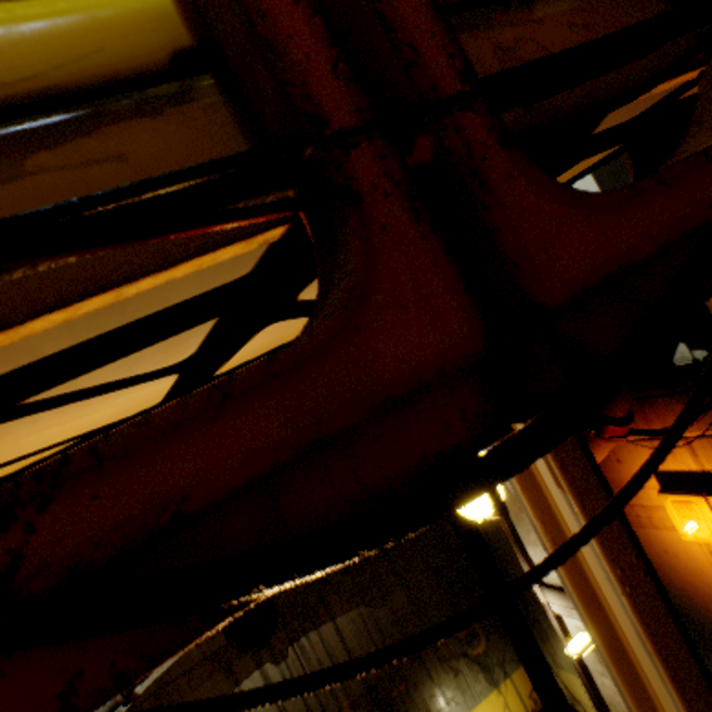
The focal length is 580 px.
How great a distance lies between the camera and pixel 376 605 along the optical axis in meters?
10.2

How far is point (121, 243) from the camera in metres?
0.53

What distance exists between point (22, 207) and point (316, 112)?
0.35m

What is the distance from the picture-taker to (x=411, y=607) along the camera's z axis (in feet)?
34.1

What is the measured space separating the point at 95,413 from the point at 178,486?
160cm

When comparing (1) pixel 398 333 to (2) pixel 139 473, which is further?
(1) pixel 398 333

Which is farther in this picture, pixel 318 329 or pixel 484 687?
pixel 484 687

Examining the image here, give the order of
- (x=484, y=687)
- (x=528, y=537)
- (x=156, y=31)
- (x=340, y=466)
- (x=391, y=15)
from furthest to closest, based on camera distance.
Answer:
(x=484, y=687)
(x=528, y=537)
(x=156, y=31)
(x=391, y=15)
(x=340, y=466)

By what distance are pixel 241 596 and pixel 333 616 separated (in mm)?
10123

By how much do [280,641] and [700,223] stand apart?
9942 millimetres

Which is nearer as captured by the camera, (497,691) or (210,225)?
(210,225)

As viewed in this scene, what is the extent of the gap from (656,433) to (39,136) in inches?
267

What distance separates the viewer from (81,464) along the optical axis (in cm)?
47

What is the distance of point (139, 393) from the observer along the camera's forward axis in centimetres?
199

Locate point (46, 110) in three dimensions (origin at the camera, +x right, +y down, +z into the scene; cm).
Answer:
(-37, -29, 65)

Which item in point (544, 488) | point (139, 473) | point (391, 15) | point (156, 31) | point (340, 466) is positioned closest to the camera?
point (139, 473)

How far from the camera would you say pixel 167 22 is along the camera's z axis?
2.39 feet

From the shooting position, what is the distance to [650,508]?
6.98 m

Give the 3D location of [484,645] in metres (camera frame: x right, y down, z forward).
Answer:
(2.20, 4.98, 10.77)

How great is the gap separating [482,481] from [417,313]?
19 centimetres

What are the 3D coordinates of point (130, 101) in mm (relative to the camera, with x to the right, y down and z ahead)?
(-283, -320, 693)

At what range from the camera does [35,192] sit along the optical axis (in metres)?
0.63

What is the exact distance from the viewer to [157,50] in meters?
0.72
